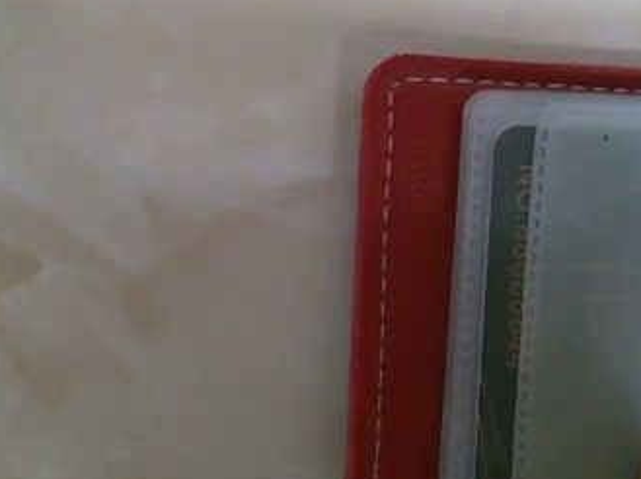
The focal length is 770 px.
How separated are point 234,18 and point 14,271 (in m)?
0.045

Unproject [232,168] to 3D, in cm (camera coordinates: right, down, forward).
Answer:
(-1.2, -0.9, 10.1)

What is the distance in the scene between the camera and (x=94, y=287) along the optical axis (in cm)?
10.2

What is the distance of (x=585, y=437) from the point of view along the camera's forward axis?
10.0 cm

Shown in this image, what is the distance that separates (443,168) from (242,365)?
37mm

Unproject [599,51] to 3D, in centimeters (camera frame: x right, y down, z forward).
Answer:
(3.7, -2.5, 10.2)

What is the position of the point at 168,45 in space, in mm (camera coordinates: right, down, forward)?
(-20, -26, 98)

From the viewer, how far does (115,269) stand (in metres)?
0.102

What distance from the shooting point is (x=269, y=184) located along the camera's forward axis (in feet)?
0.334

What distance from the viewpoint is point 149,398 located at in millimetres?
105

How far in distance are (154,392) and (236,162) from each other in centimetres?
3.3

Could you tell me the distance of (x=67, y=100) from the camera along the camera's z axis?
0.098 meters

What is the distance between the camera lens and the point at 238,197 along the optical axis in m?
0.102

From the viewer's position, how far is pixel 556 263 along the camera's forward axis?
0.096 m

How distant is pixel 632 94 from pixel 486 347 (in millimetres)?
37

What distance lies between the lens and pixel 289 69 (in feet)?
0.327

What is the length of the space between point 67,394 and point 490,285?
5.8cm

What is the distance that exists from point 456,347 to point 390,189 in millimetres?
21
